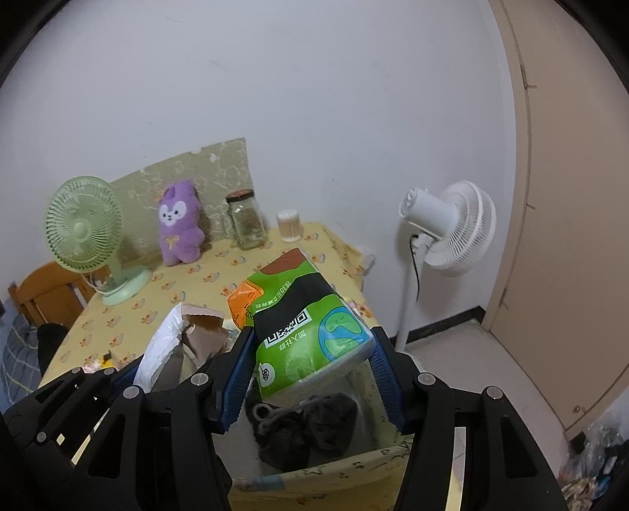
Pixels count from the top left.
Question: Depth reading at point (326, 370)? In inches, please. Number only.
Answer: 3.5

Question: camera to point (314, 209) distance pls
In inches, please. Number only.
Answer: 27.4

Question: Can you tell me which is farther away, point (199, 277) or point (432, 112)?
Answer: point (432, 112)

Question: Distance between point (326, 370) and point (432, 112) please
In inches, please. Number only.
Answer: 32.7

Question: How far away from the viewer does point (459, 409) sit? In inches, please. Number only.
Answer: 2.4

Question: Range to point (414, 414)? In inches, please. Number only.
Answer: 2.5

